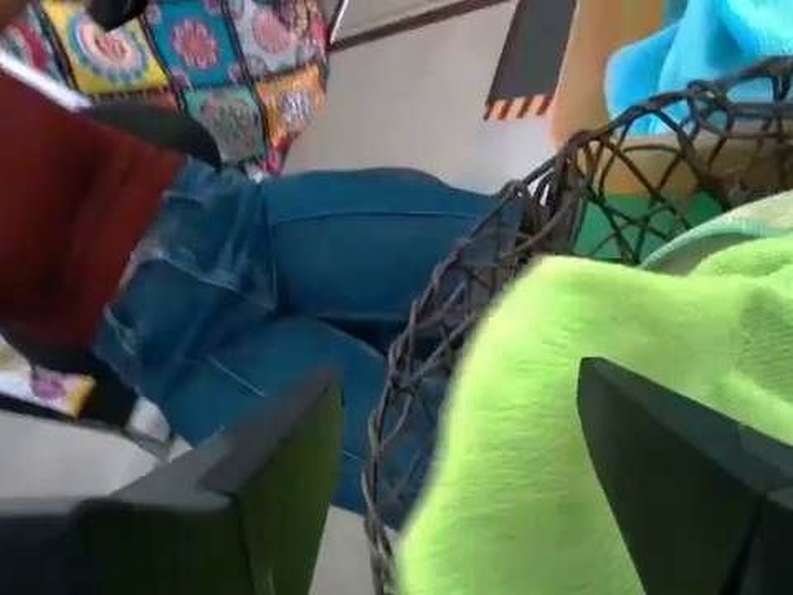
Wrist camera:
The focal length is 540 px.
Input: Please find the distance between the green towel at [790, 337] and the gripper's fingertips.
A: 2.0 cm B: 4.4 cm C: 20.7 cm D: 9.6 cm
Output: D
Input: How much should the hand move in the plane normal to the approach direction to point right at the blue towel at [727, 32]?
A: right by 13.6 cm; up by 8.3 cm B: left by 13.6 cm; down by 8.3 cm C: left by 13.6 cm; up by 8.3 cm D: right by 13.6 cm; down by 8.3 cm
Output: A
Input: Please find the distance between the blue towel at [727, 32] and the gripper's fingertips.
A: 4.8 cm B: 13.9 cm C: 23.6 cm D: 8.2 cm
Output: C
